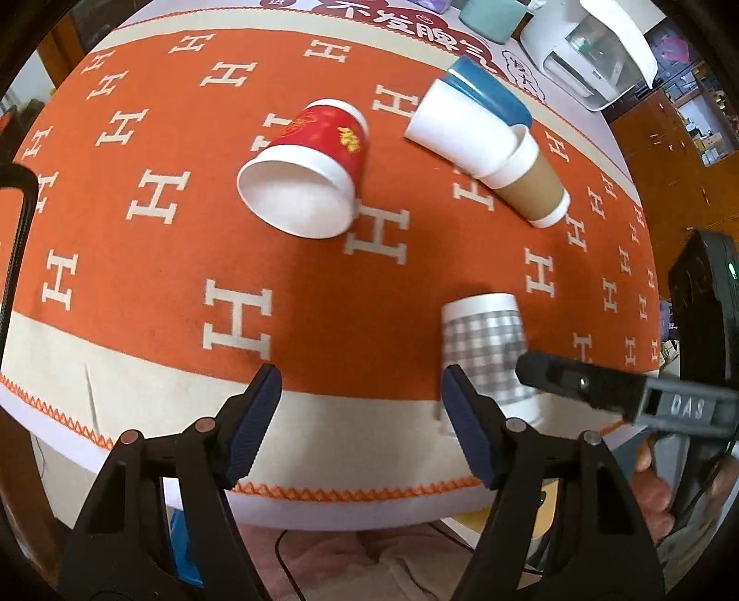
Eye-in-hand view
Q: Checking: how far is the white cup at (457, 130) from my camera right now?
A: Roughly 19.7 centimetres from the viewpoint.
Q: how far the white cup at (457, 130) from the orange H-pattern cloth at (162, 278)
A: approx 25.3 centimetres
Q: How far away does the orange H-pattern cloth at (162, 278) sit from the point where this was shot?
A: It's about 16.4 centimetres away.
Q: Of the two, the red cup at (310, 171) and the blue cup at (490, 93), which one is farther back?
A: The blue cup, I'd say.
Q: depth check: pixel (248, 223) vs pixel (501, 217), which is farther
A: Pixel (501, 217) is further away.
Q: distance from camera to the brown-sleeved cup at (527, 180)?
A: Roughly 20.5 centimetres.
Q: what is distance of pixel (387, 400) to the camera
A: It's 19.2 centimetres away.
